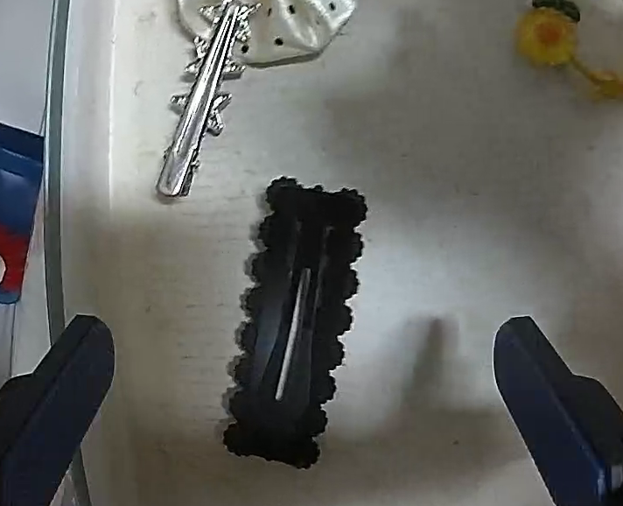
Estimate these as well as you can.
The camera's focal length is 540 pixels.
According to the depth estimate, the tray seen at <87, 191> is 5.7 inches from the camera.
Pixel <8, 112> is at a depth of 29.6 inches.
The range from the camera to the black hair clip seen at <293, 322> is 5.9 inches.
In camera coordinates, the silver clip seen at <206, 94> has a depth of 5.8 inches.
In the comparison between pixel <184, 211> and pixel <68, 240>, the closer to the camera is pixel <68, 240>.
